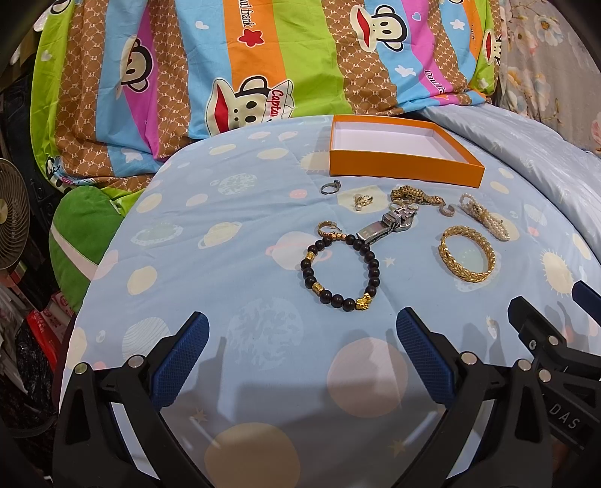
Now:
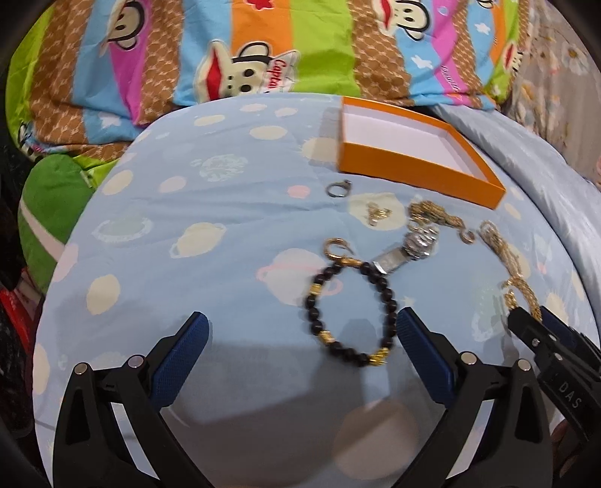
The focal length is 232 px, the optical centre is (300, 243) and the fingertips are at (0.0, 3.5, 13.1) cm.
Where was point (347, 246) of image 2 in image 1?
[336, 226]
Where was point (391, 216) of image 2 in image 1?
[374, 202]
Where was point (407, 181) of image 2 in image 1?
[390, 175]
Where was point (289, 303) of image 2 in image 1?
[290, 269]
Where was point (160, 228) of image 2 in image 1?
[188, 230]
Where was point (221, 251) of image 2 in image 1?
[238, 240]
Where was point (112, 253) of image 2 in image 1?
[149, 251]
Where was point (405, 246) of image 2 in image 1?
[383, 220]
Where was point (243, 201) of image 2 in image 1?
[254, 205]
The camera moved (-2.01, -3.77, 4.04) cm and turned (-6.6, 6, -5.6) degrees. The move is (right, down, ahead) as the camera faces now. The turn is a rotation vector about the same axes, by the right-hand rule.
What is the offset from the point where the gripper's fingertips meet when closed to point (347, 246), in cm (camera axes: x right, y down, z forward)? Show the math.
Match in image 1: (336, 226)
Lens distortion: small
With the camera's turn undone = (336, 226) rotated by (6.6, -6, 5.6) degrees = (315, 202)
Shift in y = 202 - 246 = -44 px
Pixels from centre = 202 - 243 = -41 px
Depth = (focal length * move down - pixels from centre * move ahead) / shift = (232 * (-3.77) - (-41) * 4.04) / (-44) = (-874.64 - (-165.64)) / (-44) = -709 / (-44) = 16.1 cm
Right of the camera = (x - centre x) * depth / focal length = (347 - 300) * 16.1 / 232 = 3.3 cm
Down from the camera = (y - centre y) * depth / focal length = (246 - 243) * 16.1 / 232 = 0.2 cm
From the fingertips = (right, down, depth) - fingertips = (3.3, 0.2, 16.1) - (0.0, 3.5, 13.1) = (3.3, -3.3, 3.0) cm
Between the fingers? no
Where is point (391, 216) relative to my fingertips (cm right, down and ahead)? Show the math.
Match in image 1: (374, 202)
Lens distortion: small
With the camera's turn undone = (374, 202) rotated by (6.6, -6, 5.6) degrees = (354, 182)
Shift in x = 354 - 391 = -37 px
Pixels from centre = 354 - 300 = 54 px
Depth = (focal length * move right - pixels from centre * move ahead) / shift = (232 * (-2.01) - 54 * 4.04) / (-37) = (-466.32 - 218.16) / (-37) = -684.48 / (-37) = 18.5 cm
Right of the camera ≈ 7.8 cm
Down from the camera ≈ -2.3 cm
From the fingertips = (right, down, depth) - fingertips = (7.8, -2.3, 18.5) - (0.0, 3.5, 13.1) = (7.8, -5.8, 5.4) cm
Between the fingers? no
